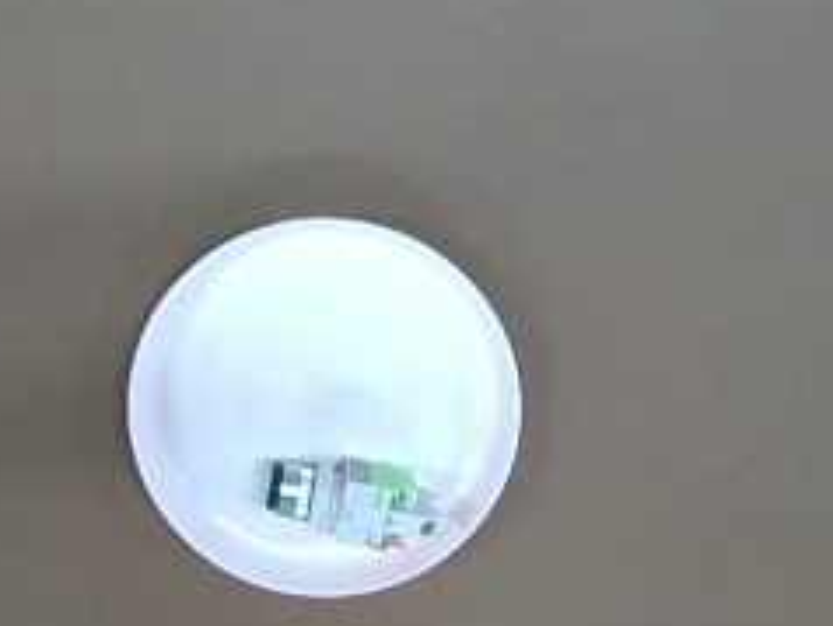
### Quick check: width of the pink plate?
roughly 0.184 m

